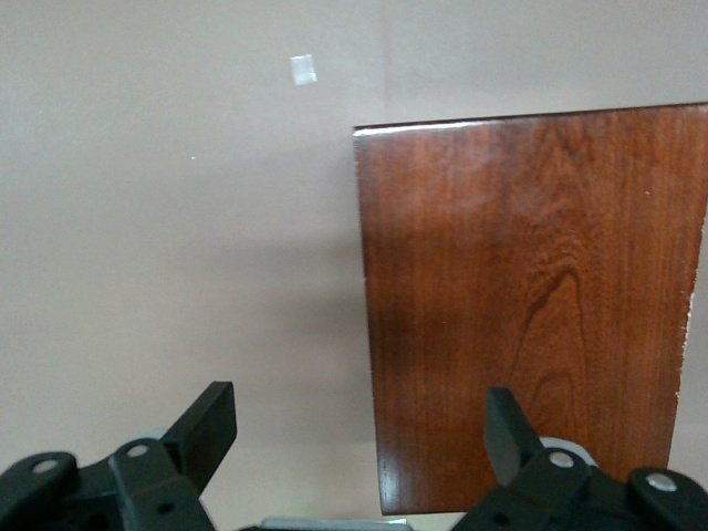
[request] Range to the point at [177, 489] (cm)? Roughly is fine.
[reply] 9 cm or so.
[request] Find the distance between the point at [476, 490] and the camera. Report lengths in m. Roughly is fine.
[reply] I'd estimate 0.38 m.
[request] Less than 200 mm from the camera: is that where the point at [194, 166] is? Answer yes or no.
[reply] no
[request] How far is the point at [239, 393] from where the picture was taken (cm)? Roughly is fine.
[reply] 59 cm.
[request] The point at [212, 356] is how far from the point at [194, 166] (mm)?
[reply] About 250 mm.
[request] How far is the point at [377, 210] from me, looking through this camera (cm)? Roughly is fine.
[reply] Roughly 32 cm.
